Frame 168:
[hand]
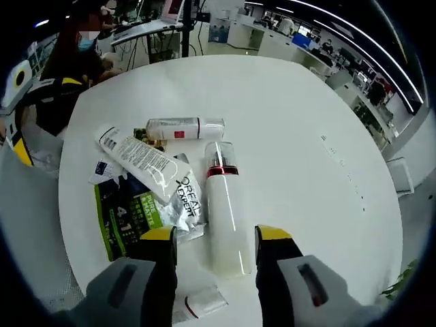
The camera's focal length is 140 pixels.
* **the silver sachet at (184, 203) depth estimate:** 7.0 inches
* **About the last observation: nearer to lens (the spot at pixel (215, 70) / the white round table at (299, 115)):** the white round table at (299, 115)
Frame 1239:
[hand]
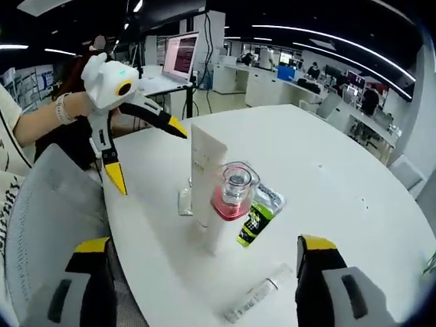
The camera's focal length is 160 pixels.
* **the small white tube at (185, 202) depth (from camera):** 12.4 inches
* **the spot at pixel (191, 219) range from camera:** 11.4 inches
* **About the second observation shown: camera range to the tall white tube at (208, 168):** 7.1 inches
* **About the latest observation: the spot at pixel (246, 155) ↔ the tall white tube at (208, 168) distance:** 12.2 inches
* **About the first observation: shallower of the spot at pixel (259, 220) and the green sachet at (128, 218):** the green sachet at (128, 218)
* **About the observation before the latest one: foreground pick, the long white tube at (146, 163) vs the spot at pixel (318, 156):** the long white tube at (146, 163)
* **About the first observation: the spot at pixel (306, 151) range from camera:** 10.1 inches
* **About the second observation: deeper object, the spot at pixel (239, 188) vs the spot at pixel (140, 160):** the spot at pixel (140, 160)
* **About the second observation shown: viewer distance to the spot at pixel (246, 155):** 18.7 inches
